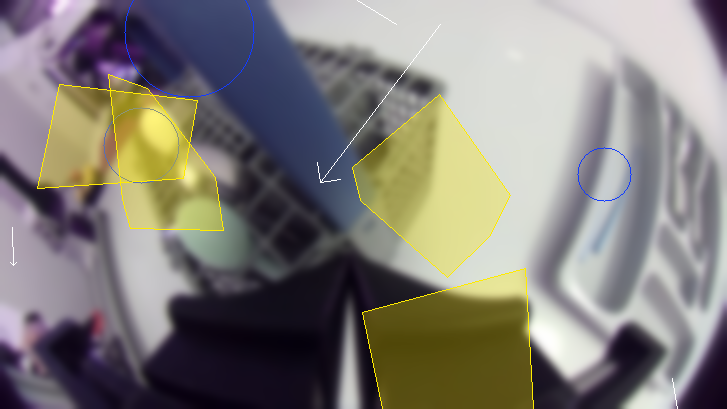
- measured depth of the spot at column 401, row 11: 0.351 m
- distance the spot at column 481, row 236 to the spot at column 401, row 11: 0.376 m
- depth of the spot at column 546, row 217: 0.176 m
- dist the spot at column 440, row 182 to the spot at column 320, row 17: 0.390 m
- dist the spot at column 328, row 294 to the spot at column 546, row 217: 0.208 m
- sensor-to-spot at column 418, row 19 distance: 0.330 m
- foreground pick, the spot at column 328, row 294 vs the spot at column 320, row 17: The spot at column 328, row 294
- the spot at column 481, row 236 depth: 0.187 m
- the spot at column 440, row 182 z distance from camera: 0.214 m
